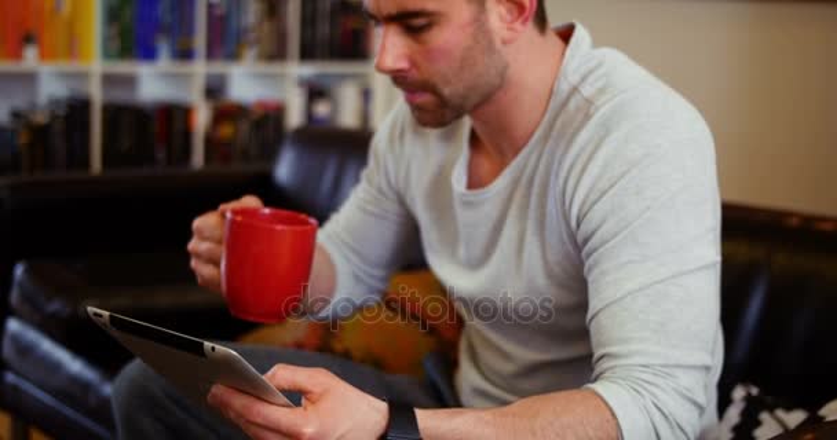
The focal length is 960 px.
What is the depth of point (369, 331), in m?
1.64
